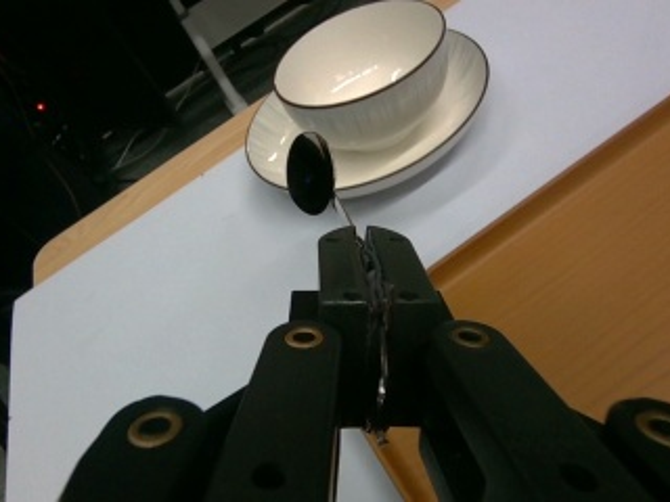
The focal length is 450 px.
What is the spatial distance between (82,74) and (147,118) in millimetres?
267

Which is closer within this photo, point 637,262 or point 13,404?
point 637,262

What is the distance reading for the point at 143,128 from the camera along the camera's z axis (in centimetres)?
172.7

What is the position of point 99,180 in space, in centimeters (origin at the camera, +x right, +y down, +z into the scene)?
(-83.0, -24.7, 155.7)

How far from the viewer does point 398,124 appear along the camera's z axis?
28.1 cm

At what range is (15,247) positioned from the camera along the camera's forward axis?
118.4 centimetres

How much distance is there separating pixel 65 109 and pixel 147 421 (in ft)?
6.625

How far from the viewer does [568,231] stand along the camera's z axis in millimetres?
237

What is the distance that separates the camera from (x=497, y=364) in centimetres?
6.8

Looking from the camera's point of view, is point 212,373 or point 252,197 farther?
point 252,197

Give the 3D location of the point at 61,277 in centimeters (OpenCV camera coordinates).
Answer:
(-23.7, 2.3, 38.2)

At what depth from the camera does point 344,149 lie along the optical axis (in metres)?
0.330

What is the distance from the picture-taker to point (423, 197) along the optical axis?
29.1cm

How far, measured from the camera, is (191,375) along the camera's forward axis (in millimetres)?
270

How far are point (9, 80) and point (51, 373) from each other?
173.5 cm

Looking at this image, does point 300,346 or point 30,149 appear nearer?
point 300,346

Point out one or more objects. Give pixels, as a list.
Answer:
- spoon (313, 172)

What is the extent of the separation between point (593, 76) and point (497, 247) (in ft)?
0.501
